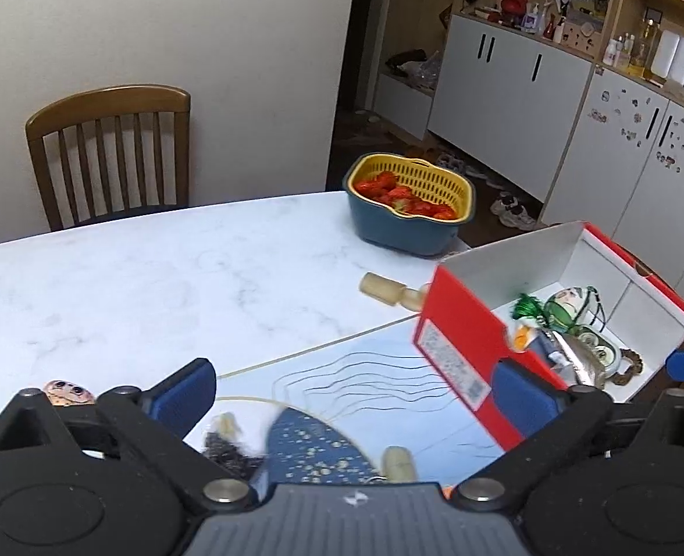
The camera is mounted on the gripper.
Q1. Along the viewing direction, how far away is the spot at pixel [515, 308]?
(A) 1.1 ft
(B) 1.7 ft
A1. B

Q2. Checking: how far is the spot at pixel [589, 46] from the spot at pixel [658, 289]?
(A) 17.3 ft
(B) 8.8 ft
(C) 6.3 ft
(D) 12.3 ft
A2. C

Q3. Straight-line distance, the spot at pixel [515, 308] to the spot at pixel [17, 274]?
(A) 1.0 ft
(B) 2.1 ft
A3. B

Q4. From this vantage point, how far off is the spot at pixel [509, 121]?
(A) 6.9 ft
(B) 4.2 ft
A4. A

